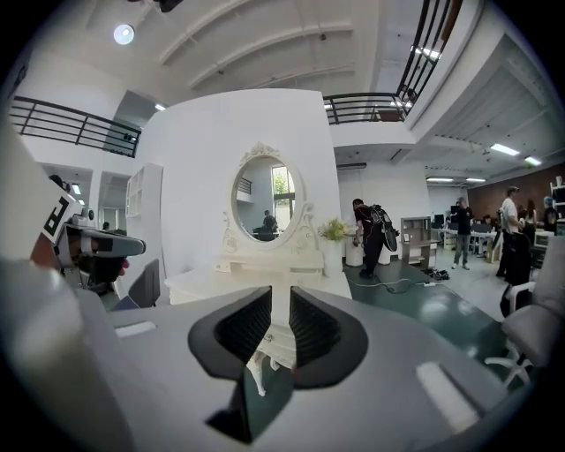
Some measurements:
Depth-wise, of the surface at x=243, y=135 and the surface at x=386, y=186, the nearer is the surface at x=243, y=135.
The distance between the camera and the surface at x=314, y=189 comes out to 75.9 cm.
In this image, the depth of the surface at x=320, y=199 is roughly 75.2 cm.
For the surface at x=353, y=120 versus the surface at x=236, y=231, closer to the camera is the surface at x=236, y=231.
